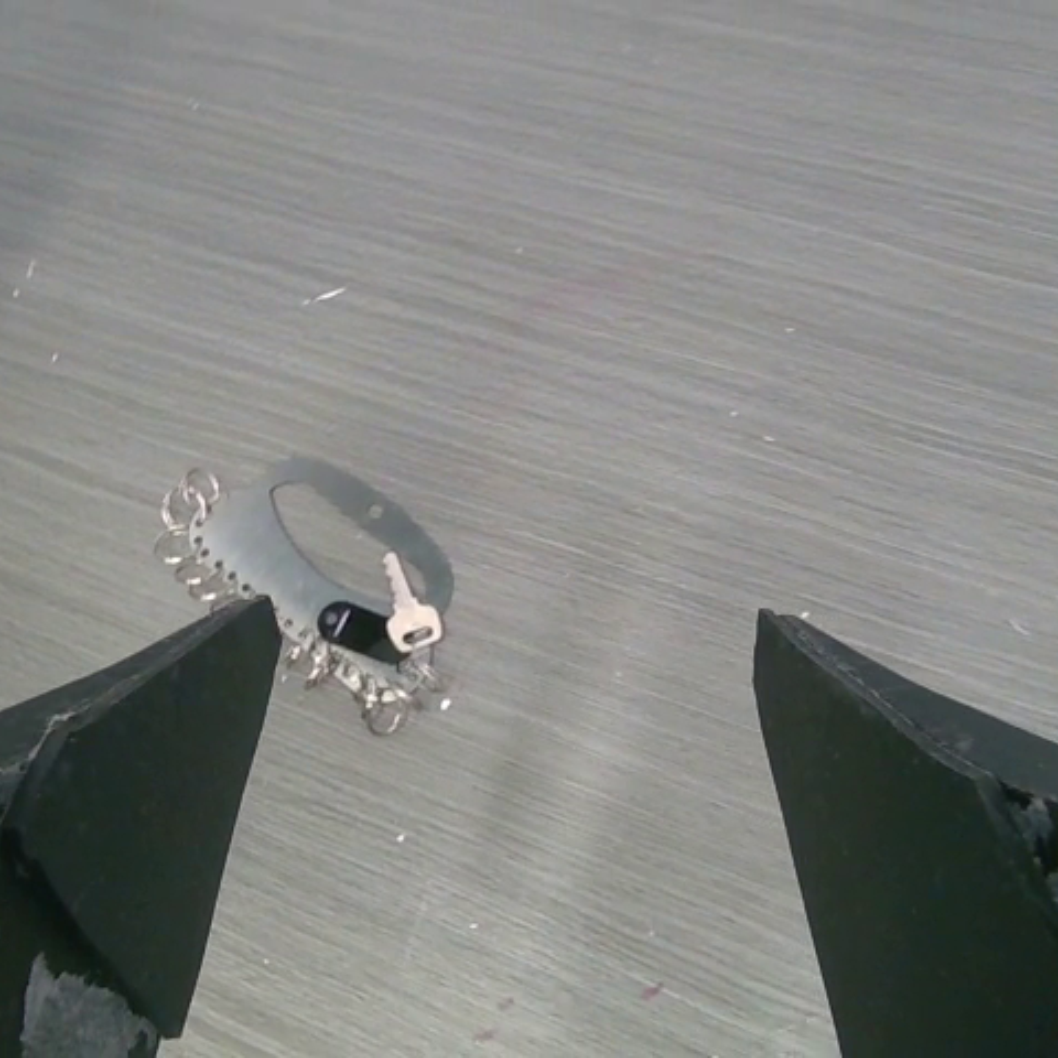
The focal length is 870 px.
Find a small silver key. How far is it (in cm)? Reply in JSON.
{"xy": [417, 627], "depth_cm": 41.4}
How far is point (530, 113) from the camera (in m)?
0.517
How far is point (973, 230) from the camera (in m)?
0.461
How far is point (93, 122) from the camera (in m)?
0.549
